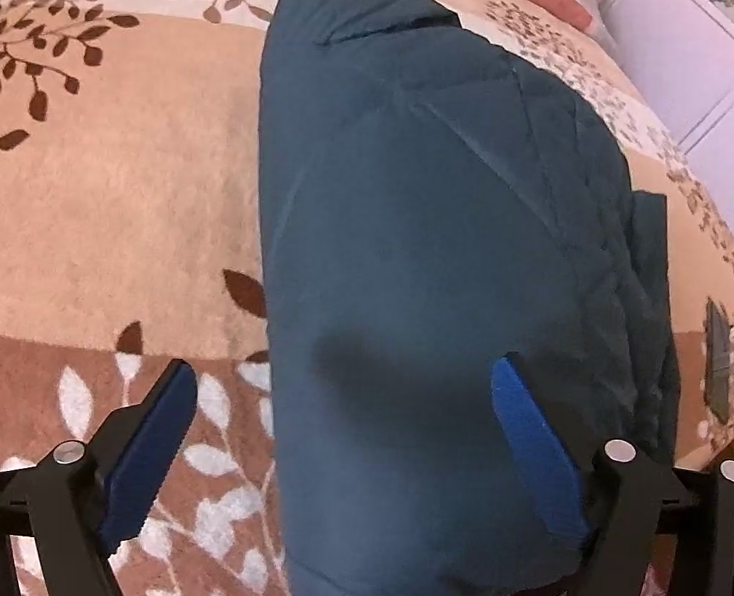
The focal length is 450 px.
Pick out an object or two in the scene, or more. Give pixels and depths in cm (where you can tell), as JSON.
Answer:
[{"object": "dark blue quilted jacket", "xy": [423, 236]}, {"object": "dark phone", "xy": [716, 358], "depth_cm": 43.1}]

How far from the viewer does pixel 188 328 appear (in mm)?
218

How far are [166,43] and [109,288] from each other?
0.788 ft

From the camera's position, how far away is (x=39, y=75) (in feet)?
0.788

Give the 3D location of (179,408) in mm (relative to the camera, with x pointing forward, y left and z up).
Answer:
(95, 43, -27)

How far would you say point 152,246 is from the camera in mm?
228

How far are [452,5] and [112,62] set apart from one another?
56.5 centimetres

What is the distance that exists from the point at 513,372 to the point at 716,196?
1704 mm

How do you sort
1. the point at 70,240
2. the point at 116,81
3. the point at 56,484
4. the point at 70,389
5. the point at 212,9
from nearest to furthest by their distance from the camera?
the point at 56,484 < the point at 70,389 < the point at 70,240 < the point at 116,81 < the point at 212,9

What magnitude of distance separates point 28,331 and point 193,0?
1.211 ft

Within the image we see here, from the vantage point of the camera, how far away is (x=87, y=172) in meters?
0.229

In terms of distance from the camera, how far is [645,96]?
1.445m

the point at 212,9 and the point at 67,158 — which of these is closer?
the point at 67,158

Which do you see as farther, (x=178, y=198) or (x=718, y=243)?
(x=718, y=243)

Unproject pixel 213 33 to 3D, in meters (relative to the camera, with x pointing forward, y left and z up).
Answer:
(0.339, 0.141, 0.242)

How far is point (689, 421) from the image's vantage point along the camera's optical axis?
0.367 metres

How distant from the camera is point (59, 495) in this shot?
0.183 ft

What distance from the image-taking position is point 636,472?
0.068m
